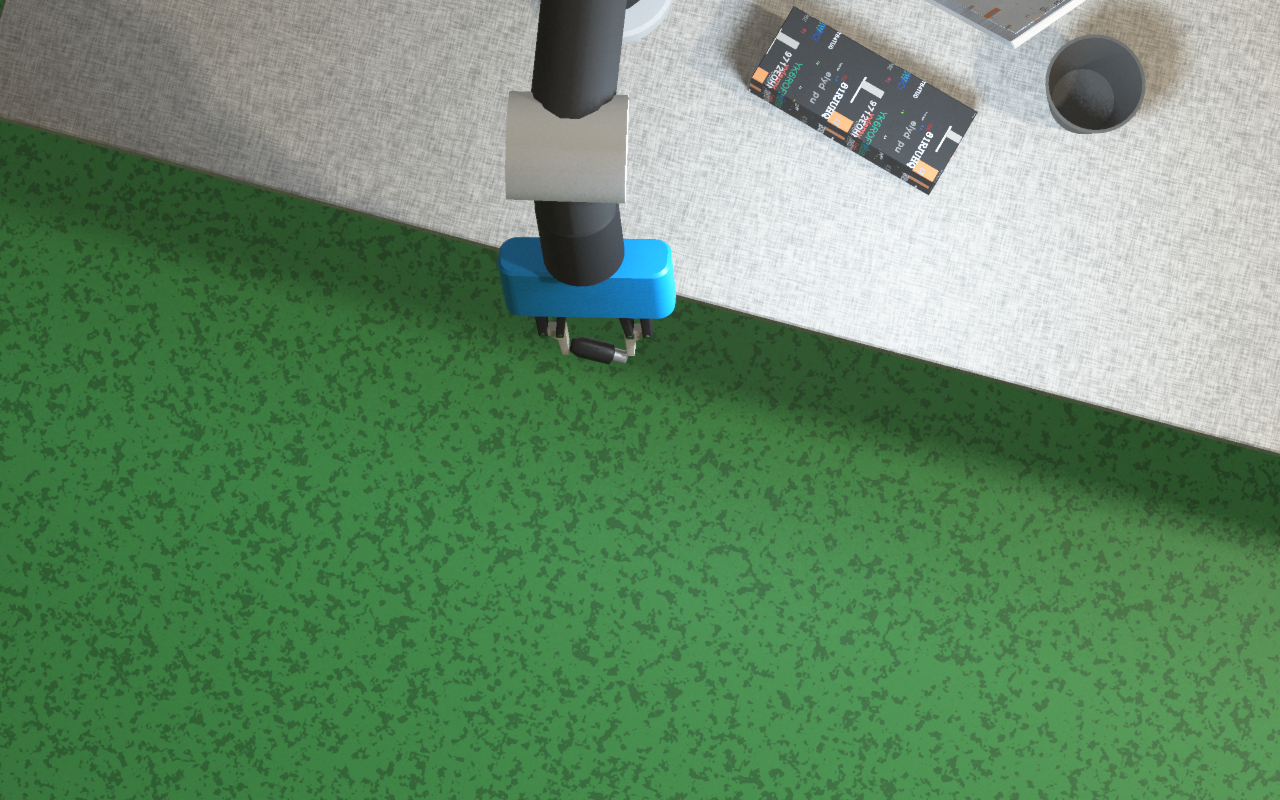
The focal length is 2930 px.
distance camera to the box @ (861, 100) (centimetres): 259
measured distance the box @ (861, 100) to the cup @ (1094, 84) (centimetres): 23
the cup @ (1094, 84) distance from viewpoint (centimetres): 266
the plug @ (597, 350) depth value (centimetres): 252
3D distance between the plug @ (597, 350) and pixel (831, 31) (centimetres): 36
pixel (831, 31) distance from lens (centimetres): 260
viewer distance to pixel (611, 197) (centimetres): 228
